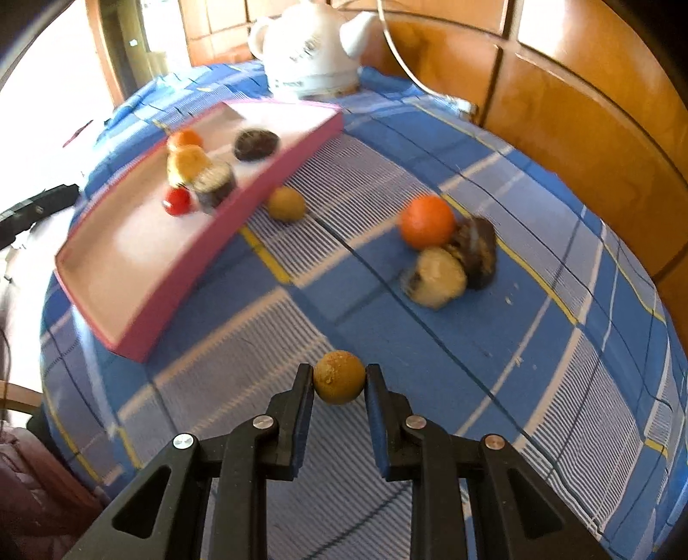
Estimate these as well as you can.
Range to point (289,428)? No need to be exact. Reply in plain English.
It's 7 cm away.
Which one is closer up, point (119,338) or point (134,244)? Reply in plain English.
Closer: point (119,338)
Who's closer to the camera, point (428,345) or point (546,240)? Reply in plain English.
point (428,345)
Is point (190,339) less than 30 cm from the camera?
Yes
How far is it from point (428,345) over to point (134,244)? No need to be exact. Reply in plain English.
Roughly 25 cm.
